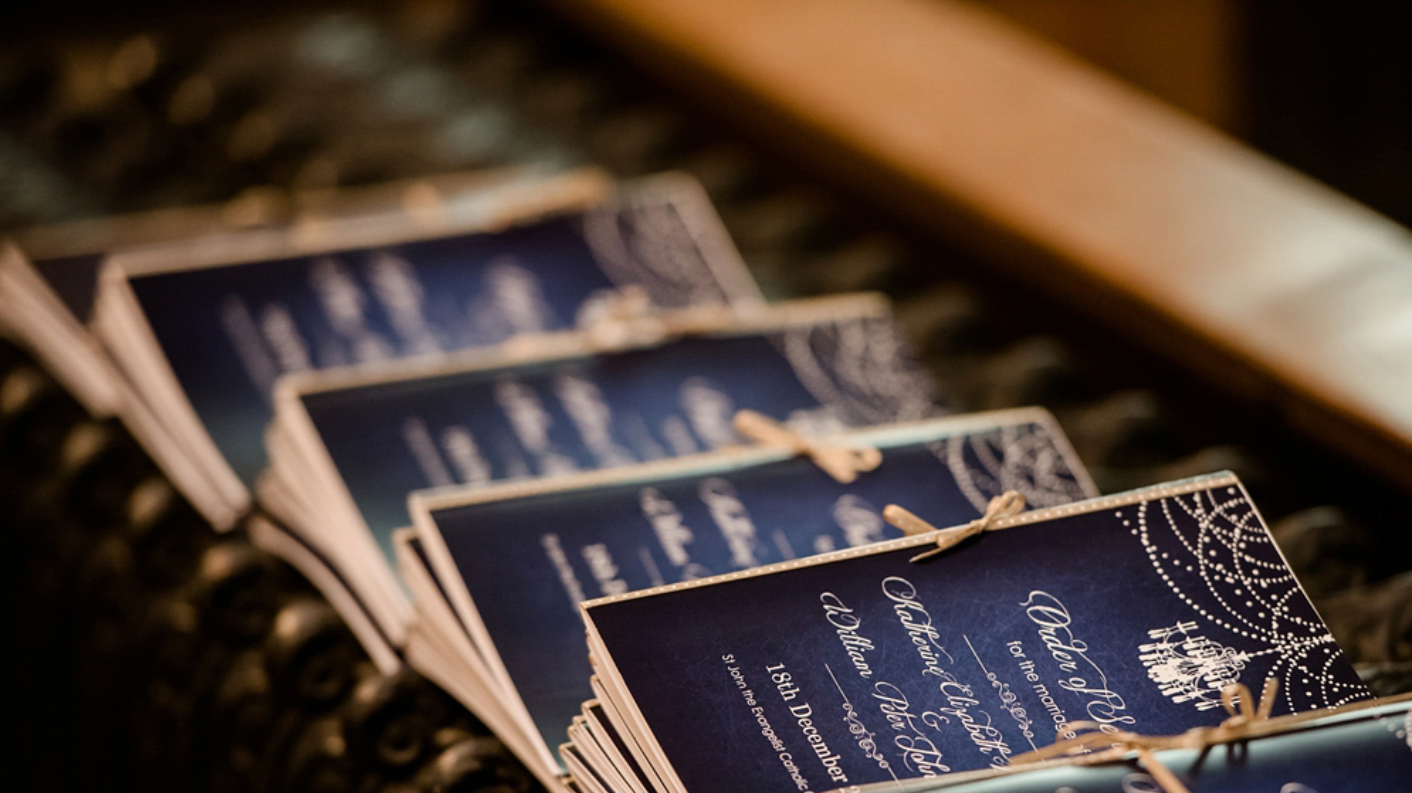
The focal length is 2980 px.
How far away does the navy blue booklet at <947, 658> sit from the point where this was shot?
Around 0.875 metres.

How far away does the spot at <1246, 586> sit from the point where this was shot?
Around 0.896 metres.

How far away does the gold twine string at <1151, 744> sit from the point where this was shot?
Around 0.818 metres.

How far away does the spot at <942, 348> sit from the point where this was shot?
Around 1.268 metres.

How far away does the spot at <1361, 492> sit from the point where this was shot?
Around 1.158 metres.

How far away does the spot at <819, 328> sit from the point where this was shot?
Around 1.152 metres.

